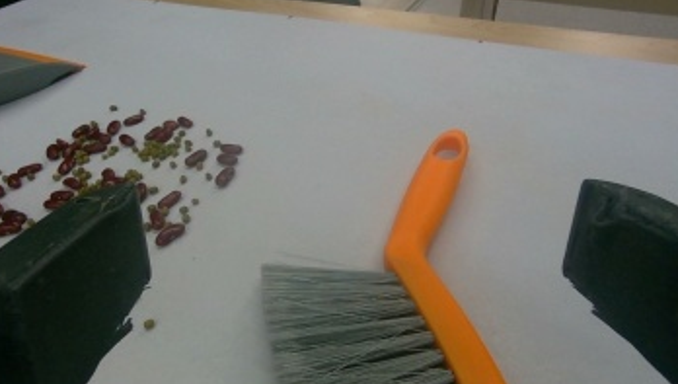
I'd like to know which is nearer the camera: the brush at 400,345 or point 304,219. The brush at 400,345
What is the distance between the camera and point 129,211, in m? ~0.074 meters
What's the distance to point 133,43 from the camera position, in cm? ~43.5 centimeters
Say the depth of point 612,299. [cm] ~7.6 centimeters
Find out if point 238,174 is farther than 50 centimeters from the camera No
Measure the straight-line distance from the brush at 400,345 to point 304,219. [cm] ~9.1 centimeters
